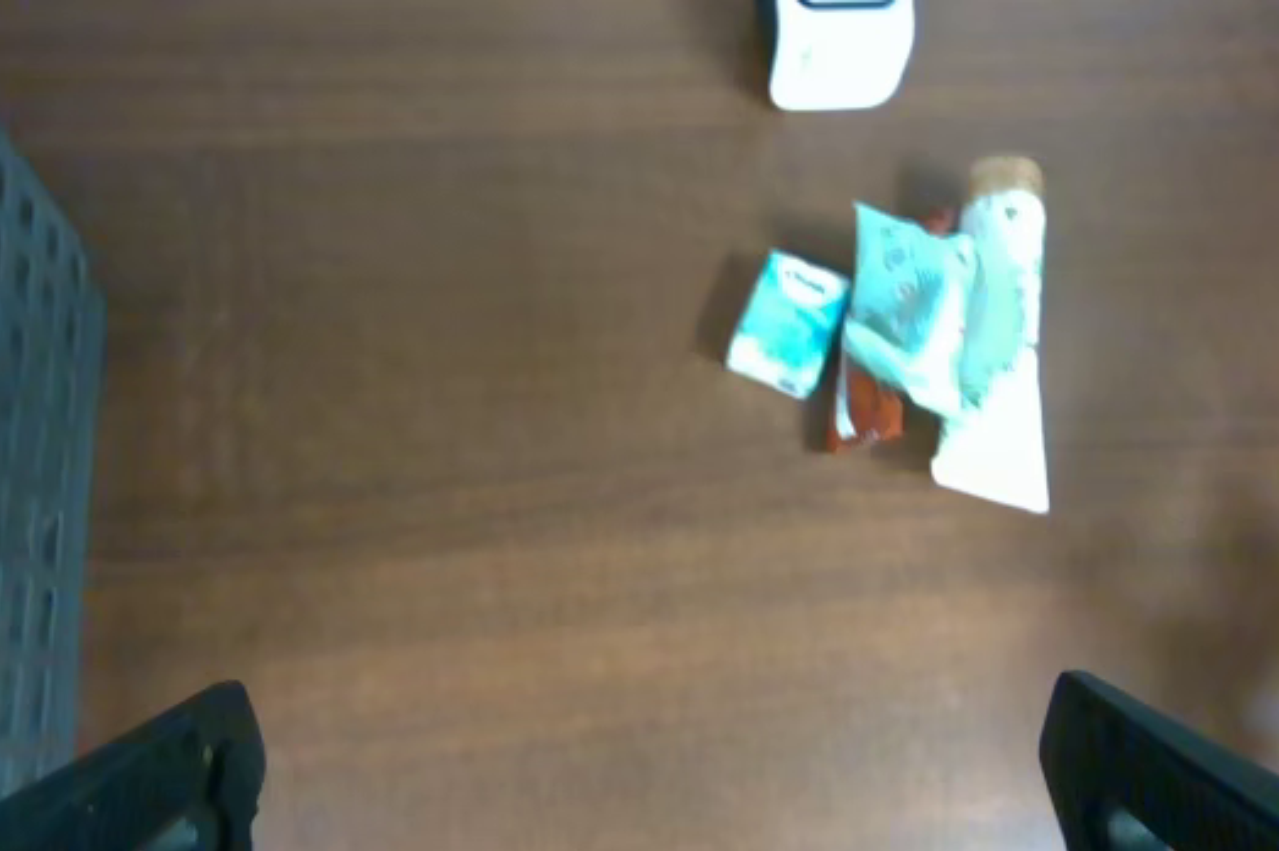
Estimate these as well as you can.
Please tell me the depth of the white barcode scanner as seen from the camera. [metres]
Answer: About 0.503 m from the camera.
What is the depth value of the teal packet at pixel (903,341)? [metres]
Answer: Somewhere near 0.427 m.
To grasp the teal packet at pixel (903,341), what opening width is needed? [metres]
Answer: About 0.064 m across.
